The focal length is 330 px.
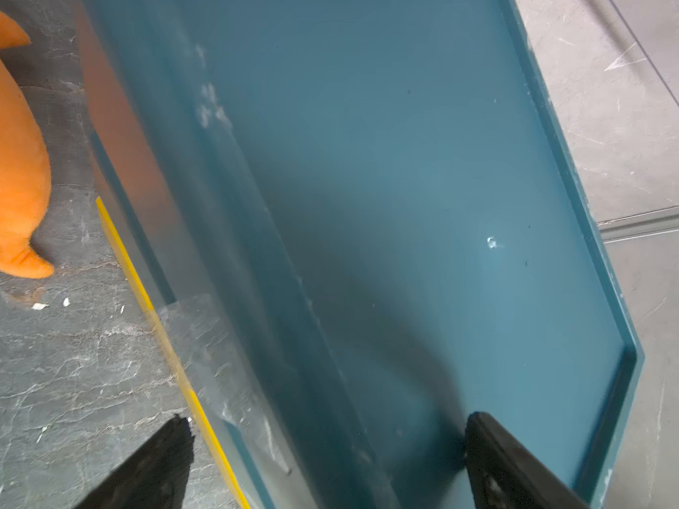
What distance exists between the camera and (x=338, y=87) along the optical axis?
0.094 meters

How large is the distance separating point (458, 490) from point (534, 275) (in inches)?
3.42

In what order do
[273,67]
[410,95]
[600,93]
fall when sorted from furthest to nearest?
[600,93], [410,95], [273,67]

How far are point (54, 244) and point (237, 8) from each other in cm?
23.1

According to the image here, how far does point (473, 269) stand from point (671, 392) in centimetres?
78.2

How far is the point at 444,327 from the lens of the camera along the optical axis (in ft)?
0.343

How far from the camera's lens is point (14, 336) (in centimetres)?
20.2

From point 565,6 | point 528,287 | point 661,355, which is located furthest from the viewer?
point 661,355

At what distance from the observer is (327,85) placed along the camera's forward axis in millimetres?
92

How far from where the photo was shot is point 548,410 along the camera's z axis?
13.0cm

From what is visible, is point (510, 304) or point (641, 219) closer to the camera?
point (510, 304)

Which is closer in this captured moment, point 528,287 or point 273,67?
point 273,67

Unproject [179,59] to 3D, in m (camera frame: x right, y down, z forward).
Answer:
(-0.031, -0.035, 0.062)

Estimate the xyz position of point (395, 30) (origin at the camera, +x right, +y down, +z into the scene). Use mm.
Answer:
(19, -74, 115)

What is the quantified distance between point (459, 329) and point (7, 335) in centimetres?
26.8

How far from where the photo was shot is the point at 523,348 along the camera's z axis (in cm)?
12.7

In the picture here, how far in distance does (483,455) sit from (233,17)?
120 mm

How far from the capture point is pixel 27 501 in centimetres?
19.4

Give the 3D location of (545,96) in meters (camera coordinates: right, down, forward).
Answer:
(0.105, -0.076, 0.170)

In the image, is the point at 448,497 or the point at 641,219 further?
the point at 641,219

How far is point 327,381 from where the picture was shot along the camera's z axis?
6.6 cm

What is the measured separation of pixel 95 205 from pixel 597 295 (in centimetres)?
32.7

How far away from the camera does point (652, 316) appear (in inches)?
25.93
